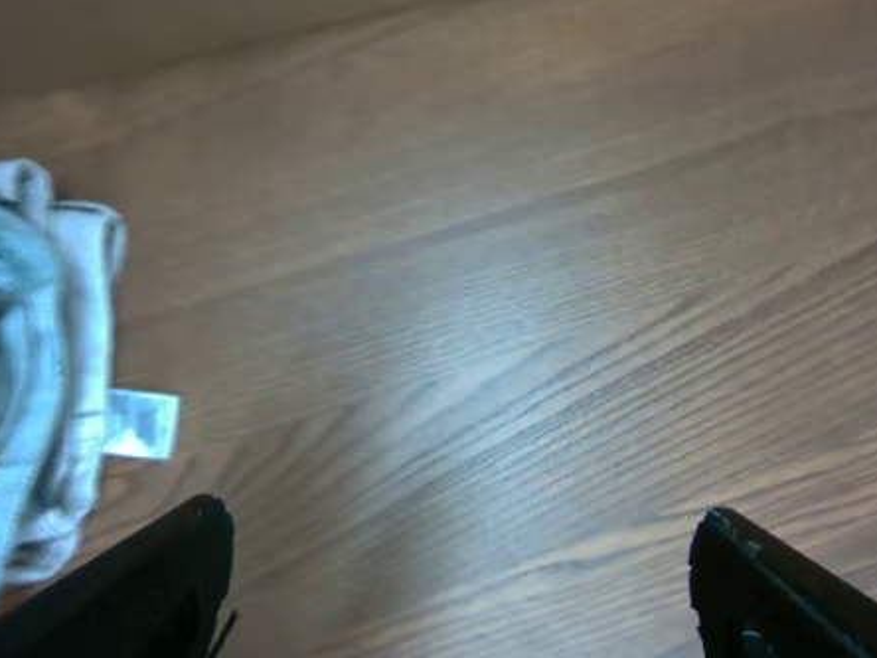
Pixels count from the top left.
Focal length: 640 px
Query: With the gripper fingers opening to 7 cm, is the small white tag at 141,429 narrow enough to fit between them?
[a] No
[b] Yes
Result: [b]
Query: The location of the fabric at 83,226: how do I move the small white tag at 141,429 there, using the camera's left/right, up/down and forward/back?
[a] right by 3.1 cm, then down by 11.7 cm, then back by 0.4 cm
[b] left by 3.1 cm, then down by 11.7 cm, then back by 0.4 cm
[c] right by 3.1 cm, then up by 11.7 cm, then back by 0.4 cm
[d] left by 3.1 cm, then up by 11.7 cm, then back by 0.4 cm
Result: [d]
